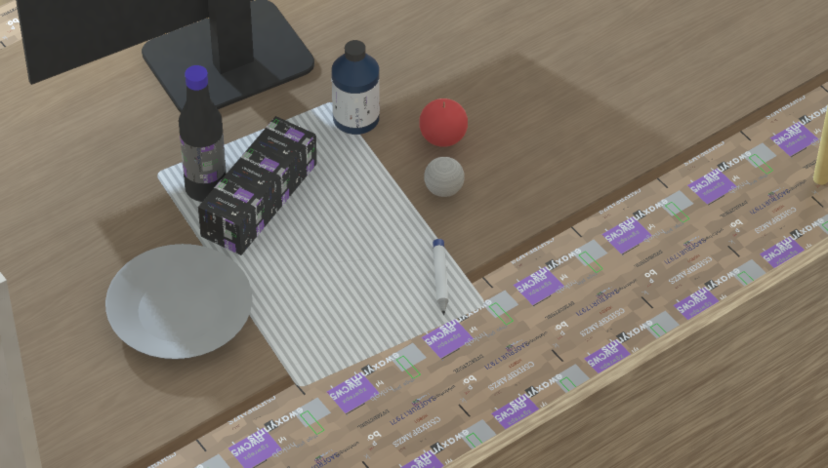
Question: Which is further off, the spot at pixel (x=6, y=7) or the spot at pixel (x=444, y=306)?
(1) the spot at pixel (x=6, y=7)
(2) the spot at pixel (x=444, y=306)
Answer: (1) the spot at pixel (x=6, y=7)

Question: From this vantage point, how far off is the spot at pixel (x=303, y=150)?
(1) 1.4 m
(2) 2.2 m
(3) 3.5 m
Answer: (3) 3.5 m

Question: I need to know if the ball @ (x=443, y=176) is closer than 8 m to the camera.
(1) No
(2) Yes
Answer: (2) Yes

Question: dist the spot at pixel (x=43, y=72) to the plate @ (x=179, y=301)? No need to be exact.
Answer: 0.4 m

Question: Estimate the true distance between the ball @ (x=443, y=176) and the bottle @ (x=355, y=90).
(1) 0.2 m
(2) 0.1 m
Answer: (1) 0.2 m

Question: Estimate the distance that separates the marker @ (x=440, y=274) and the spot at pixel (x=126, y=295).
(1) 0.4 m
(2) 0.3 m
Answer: (1) 0.4 m

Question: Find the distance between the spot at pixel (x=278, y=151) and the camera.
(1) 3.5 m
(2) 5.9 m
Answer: (1) 3.5 m

